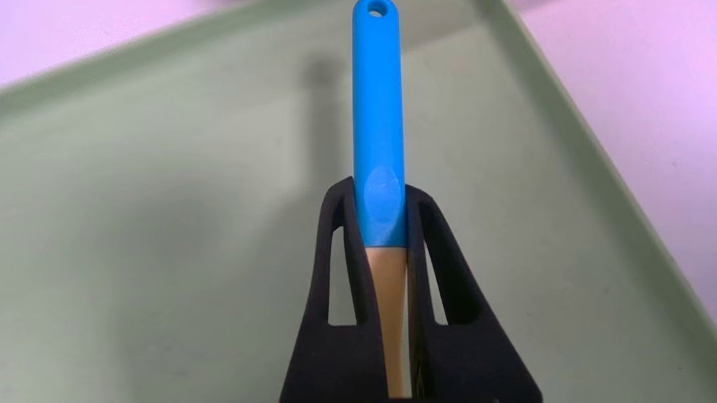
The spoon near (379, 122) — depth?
Looks like 11.2 centimeters.
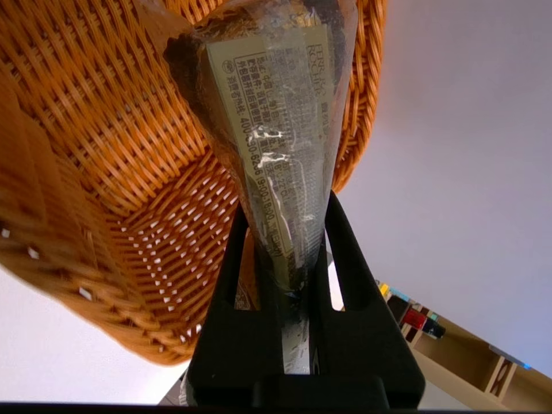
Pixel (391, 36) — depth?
Looks like 20.8 centimeters.
